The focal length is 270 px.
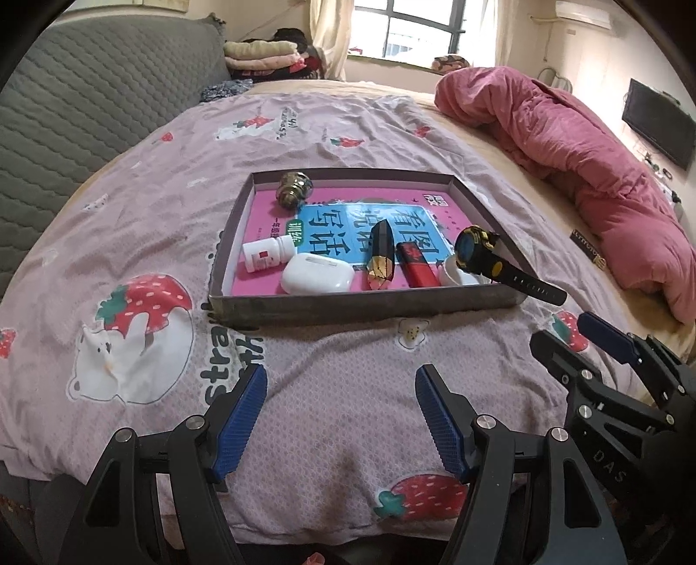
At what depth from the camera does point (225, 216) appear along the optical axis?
0.989ft

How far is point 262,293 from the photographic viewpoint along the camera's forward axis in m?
0.225

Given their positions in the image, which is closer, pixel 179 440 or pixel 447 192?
pixel 179 440

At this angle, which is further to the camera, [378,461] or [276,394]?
[276,394]

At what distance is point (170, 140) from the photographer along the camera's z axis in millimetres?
478

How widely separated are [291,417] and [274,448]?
2.6cm

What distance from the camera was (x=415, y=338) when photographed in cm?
22.1

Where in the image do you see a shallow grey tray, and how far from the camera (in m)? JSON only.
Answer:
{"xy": [361, 304], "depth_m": 0.204}

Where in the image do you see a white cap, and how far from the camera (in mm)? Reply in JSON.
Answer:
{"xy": [453, 275], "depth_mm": 242}

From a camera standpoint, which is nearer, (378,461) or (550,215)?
(378,461)

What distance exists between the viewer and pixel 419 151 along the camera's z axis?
50.7cm

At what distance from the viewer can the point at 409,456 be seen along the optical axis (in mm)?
159

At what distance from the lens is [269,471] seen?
0.146 metres

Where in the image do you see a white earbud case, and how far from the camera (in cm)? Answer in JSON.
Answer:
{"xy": [318, 273], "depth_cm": 21.8}

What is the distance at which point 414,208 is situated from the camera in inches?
13.23

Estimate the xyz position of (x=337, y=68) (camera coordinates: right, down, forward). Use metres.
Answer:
(-0.056, -2.073, 1.760)

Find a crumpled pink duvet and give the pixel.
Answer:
(587, 152)

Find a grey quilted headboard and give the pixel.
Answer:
[65, 109]

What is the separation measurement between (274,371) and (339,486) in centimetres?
9.6

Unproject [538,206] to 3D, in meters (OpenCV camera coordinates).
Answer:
(0.426, -0.202, 0.449)

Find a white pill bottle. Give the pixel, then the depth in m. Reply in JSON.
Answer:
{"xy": [268, 254], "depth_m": 0.228}

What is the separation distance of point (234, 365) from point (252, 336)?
3.0 cm

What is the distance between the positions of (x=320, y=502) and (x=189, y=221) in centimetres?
32.4
